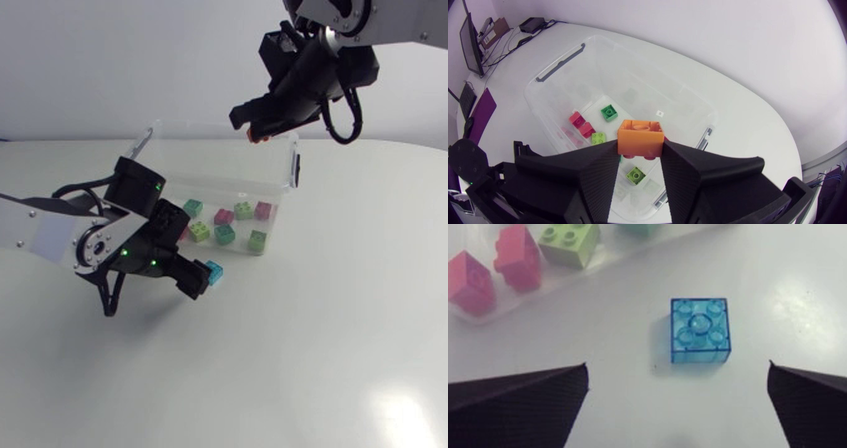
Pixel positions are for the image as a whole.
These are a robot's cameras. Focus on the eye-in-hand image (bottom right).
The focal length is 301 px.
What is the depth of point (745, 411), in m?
0.15
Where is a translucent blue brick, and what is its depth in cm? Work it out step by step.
Pixel: (700, 330)
Opposite edges: (670, 331), (728, 331)
Apparent size = 728 − 670 = 58 px
True size ≈ 3.0 cm
Distance from the camera = focal length × true size ÷ apparent size = 301 × 3.0 ÷ 58 = 15.6 cm
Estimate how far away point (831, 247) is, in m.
0.21
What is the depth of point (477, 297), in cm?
15.1
